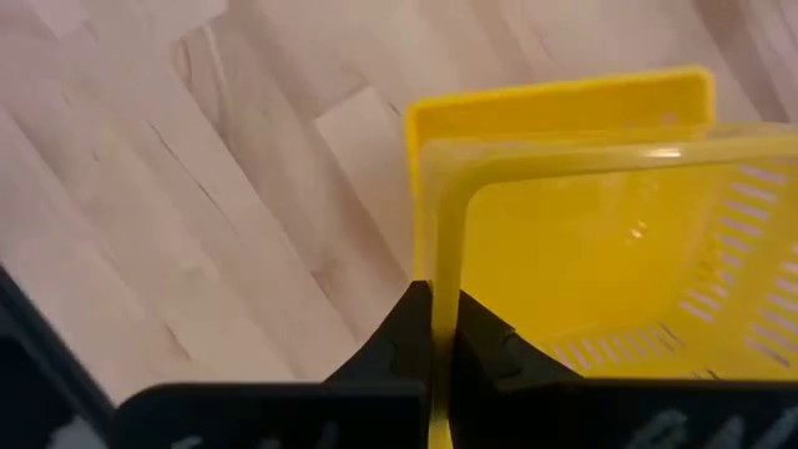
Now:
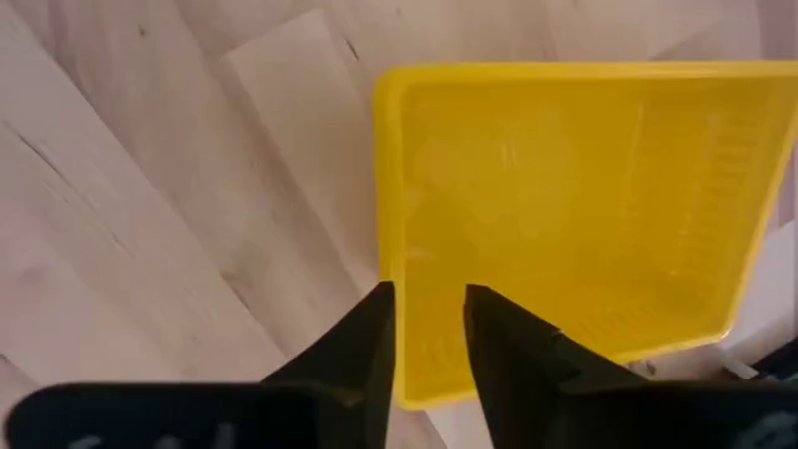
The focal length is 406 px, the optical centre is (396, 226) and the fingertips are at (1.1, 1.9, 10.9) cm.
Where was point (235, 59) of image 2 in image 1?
[318, 123]
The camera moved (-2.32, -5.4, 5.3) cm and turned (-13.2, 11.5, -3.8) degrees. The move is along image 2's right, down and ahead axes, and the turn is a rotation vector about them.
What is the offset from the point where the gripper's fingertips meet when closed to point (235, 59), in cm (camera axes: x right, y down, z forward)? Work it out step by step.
In image 1: (318, 123)
Lens distortion: small
Without the rotation = (318, 123) rotated by (13.2, -11.5, 3.8) degrees = (228, -5)
Shift in y = -5 − 59 = -64 px
Pixels from centre = -5 − 226 = -231 px
Depth = (focal length × move down − pixels from centre × move ahead) / shift = (406 × (-5.4) − (-231) × 5.3) / (-64) = (-2192.4 − (-1224.3)) / (-64) = -968.1 / (-64) = 15.1 cm
Right of the camera = (x − centre x) × depth / focal length = (235 − 396) × 15.1 / 406 = -6.0 cm
Down from the camera = (y − centre y) × depth / focal length = (59 − 226) × 15.1 / 406 = -6.2 cm
From the fingertips = (right, down, depth) − fingertips = (-6.0, -6.2, 15.1) − (1.1, 1.9, 10.9) = (-7.1, -8.1, 4.2) cm
Is that point where the fingertips would close? no
